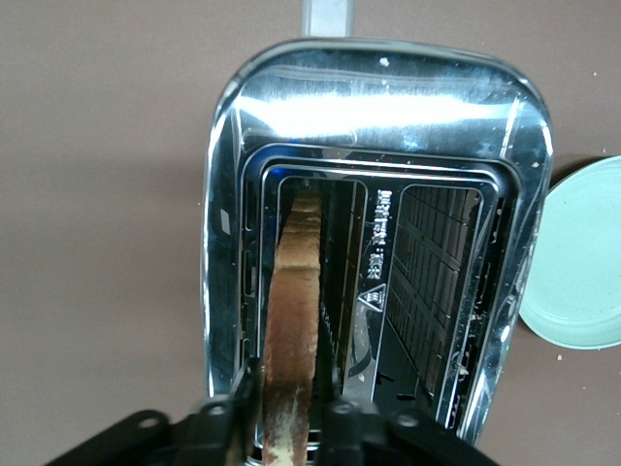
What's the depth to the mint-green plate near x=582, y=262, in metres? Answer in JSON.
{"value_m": 0.379}
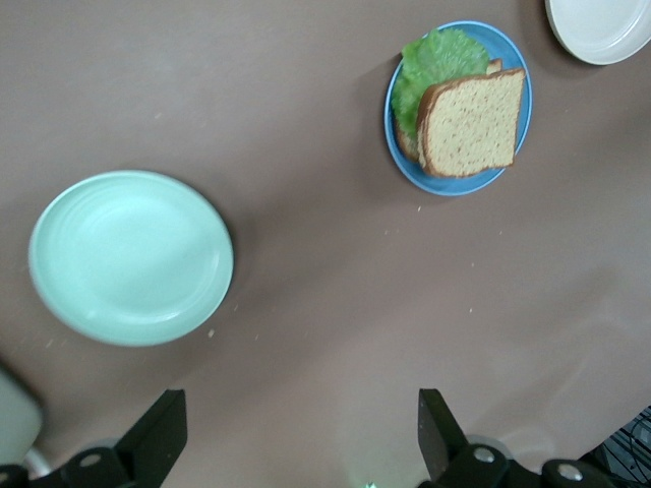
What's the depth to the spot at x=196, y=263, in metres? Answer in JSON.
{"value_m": 0.457}
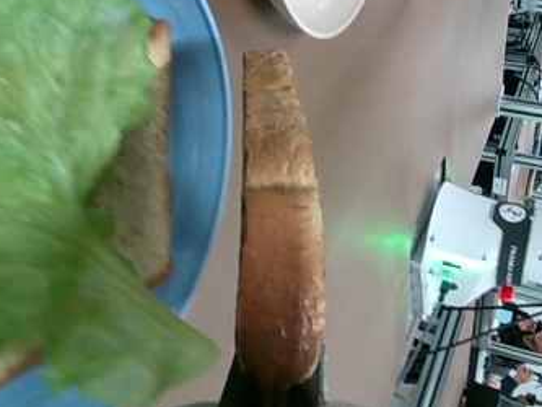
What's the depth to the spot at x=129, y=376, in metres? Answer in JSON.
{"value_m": 0.220}
